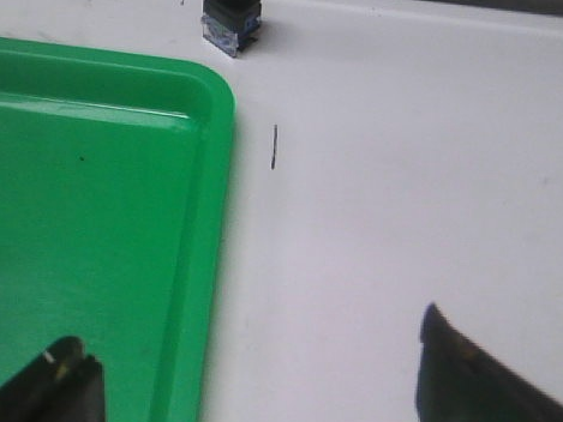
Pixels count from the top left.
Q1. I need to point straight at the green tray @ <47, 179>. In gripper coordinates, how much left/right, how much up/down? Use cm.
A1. 12.9 cm left, 3.9 cm down

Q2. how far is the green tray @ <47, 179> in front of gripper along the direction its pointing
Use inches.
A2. 10.1 in

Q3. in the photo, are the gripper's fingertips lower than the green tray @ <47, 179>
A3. yes

